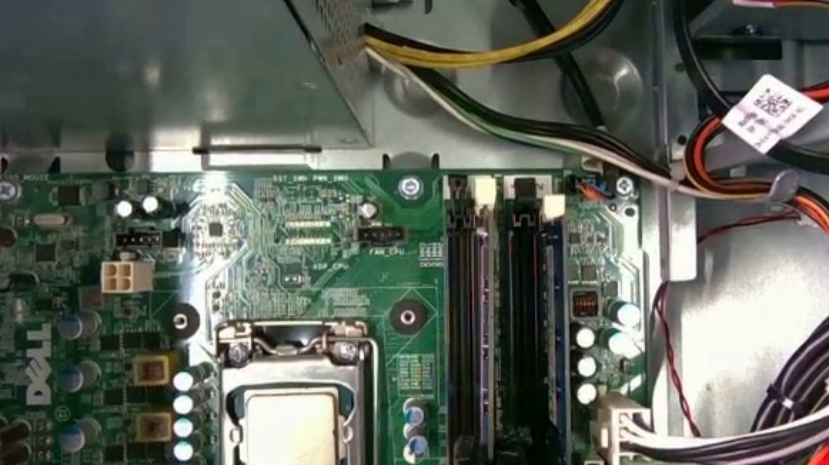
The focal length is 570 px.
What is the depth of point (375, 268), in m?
0.190
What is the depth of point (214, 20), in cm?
8.8
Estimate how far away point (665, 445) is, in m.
0.158
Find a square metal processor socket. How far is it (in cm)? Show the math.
Pixel: (290, 448)
Endpoints: (243, 442), (339, 436)
Span in pixels = √((339 − 243)² + (442 − 436)²) = 96 px
Actual span ≈ 3.1 cm
Distance = focal length × actual span / span in pixels = 570 × 3.1 / 96 = 18.4 cm
